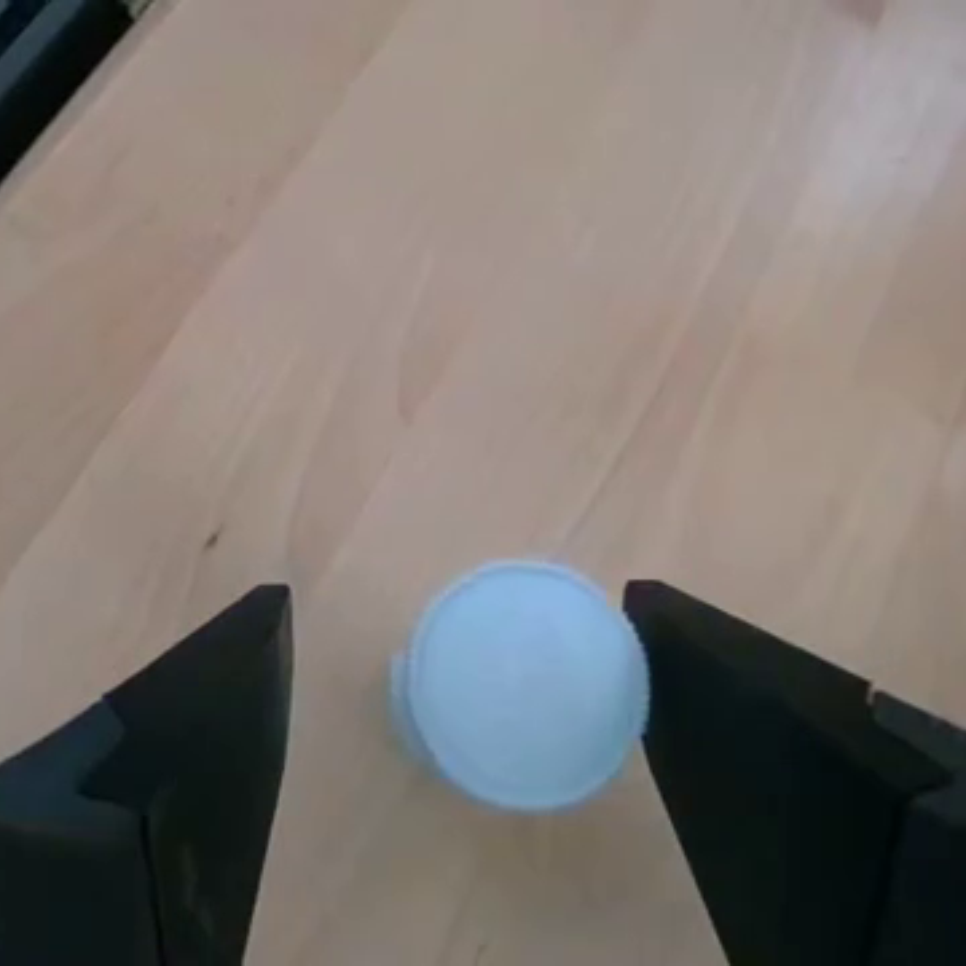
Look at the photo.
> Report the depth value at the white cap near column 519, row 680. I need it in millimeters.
91 mm
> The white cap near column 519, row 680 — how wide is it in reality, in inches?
1 in
